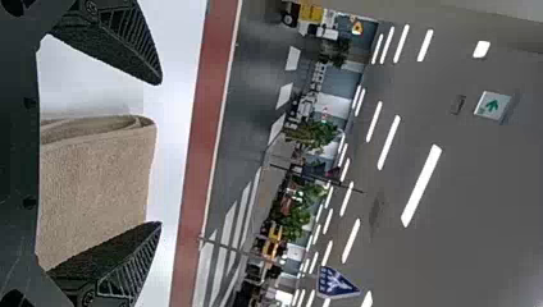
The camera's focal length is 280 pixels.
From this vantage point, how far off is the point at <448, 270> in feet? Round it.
9
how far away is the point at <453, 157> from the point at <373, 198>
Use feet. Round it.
10
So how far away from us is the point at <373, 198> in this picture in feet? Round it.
21
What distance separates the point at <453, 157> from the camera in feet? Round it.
11
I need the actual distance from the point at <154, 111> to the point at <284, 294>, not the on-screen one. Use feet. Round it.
37
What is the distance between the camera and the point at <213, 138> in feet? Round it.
11
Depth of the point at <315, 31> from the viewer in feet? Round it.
16
